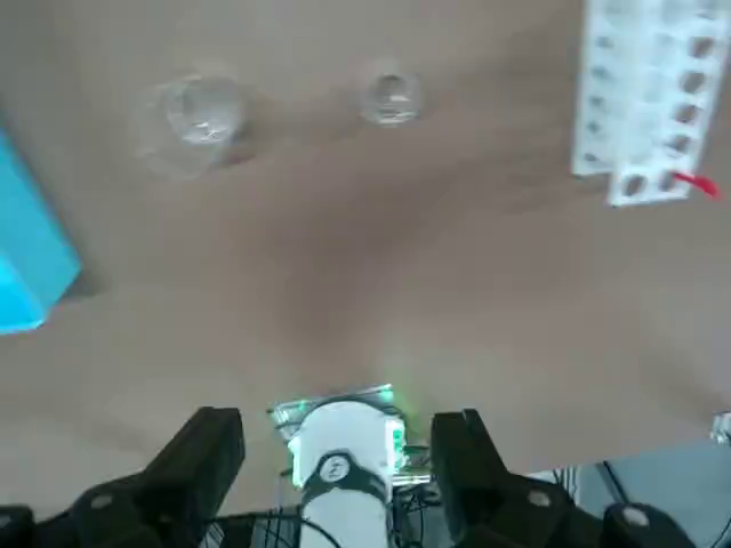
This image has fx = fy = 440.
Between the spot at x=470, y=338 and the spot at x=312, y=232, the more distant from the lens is the spot at x=470, y=338.
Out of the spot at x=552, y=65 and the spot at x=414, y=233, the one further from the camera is the spot at x=414, y=233.
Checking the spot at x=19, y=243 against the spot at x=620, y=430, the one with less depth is the spot at x=19, y=243.
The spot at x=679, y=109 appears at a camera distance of 38.0cm.
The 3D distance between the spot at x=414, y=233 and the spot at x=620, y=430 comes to 53.4cm.
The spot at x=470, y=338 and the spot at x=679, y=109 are 36.6cm apart.
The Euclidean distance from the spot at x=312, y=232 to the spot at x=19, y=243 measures 31.0cm.
